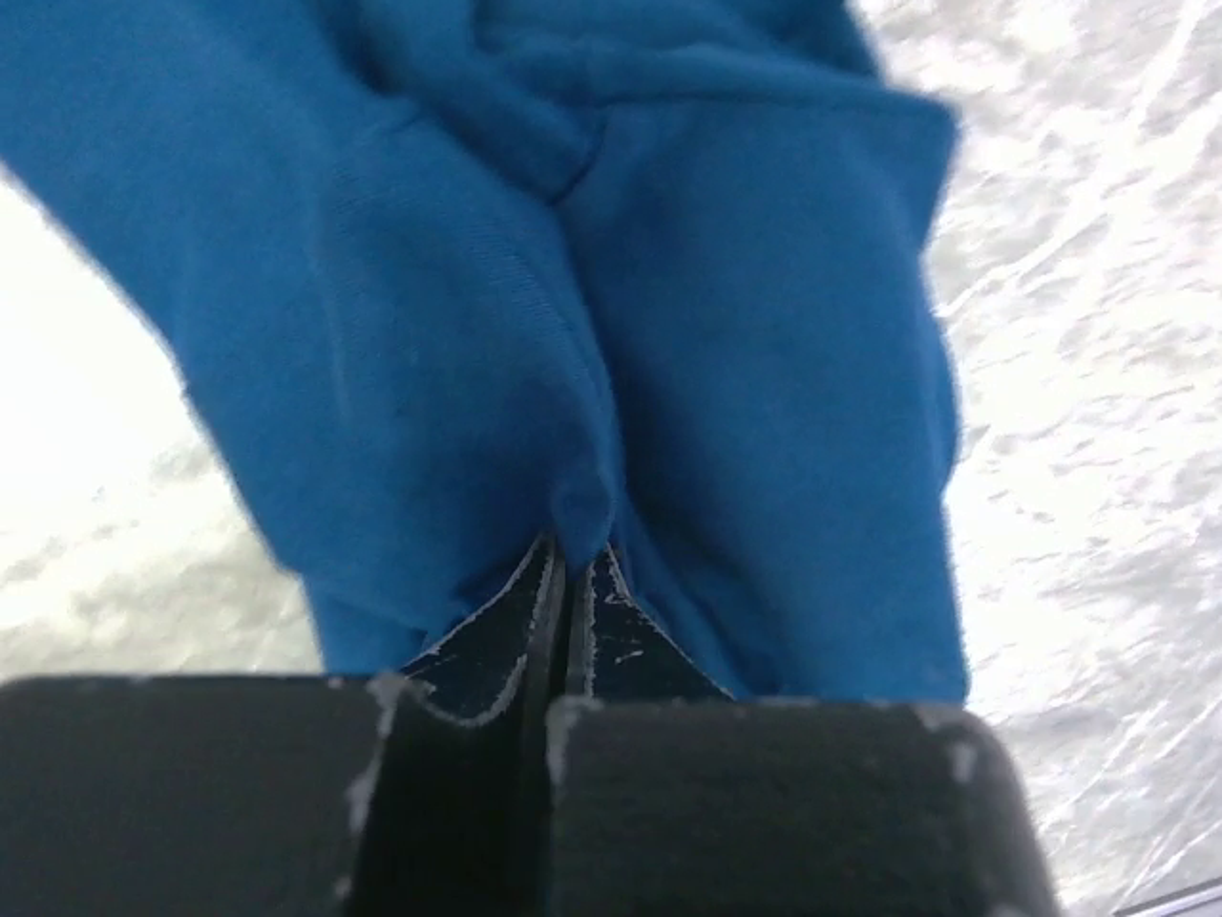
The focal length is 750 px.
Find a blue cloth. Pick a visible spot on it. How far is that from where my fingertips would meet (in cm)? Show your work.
Where the fingertips would meet: pixel (578, 552), depth: about 14.9 cm
Blue cloth: pixel (493, 272), depth: about 12.4 cm
Forward = object depth - fingertip depth = 12.4 - 14.9 = -2.5 cm
Right of the fingertips: about -1.3 cm
Down from the fingertips: about -4.9 cm
Total distance = sqrt(forward^2 + right^2 + down^2) = sqrt((-2.5)^2 + (-1.3)^2 + (-4.9)^2) = 5.7 cm
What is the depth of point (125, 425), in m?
0.167
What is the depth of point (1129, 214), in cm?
24.7
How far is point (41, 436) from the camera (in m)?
0.162
